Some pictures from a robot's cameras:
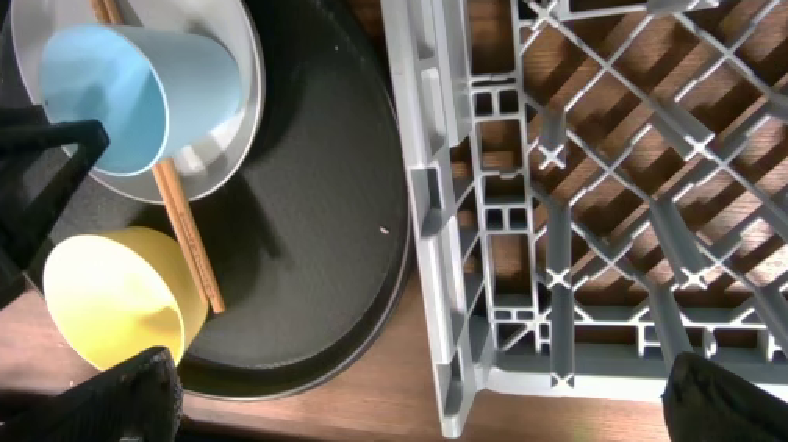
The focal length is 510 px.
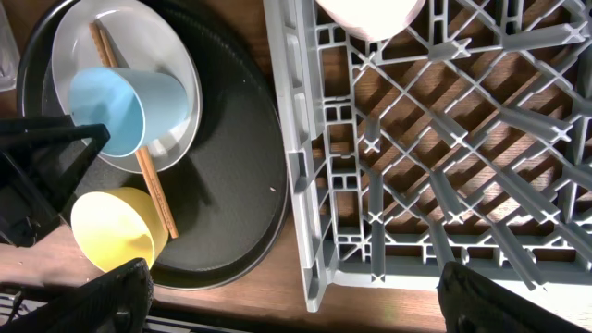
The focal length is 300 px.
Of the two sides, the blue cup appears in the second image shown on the left.
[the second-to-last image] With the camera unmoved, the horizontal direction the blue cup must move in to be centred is right.
